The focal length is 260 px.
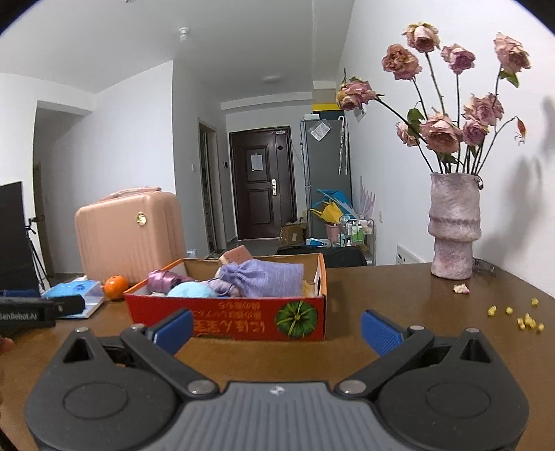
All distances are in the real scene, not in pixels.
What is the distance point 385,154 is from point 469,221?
1.29 m

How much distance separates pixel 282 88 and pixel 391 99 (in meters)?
3.20

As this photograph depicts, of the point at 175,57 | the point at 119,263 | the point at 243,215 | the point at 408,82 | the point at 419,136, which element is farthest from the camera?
the point at 243,215

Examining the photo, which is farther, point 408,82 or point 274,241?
point 274,241

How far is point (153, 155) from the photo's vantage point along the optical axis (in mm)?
2597

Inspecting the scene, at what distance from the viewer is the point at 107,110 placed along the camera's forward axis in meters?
2.48

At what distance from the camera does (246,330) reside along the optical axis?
355 mm

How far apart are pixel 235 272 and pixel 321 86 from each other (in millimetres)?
3784

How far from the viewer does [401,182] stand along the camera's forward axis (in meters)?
1.34

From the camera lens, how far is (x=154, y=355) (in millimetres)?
68

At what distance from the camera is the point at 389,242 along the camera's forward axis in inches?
65.20

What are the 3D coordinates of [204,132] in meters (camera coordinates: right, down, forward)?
(-1.162, -1.845, 3.636)

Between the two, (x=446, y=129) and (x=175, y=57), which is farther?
(x=175, y=57)

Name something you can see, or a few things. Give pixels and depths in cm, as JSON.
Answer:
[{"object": "red cardboard box", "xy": [225, 321], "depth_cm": 35.5}]

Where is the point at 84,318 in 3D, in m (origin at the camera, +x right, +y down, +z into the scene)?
(-0.417, 0.146, 0.424)

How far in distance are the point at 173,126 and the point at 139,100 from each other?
654 mm

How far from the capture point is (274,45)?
7.553ft

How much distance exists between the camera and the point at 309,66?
2.90 meters
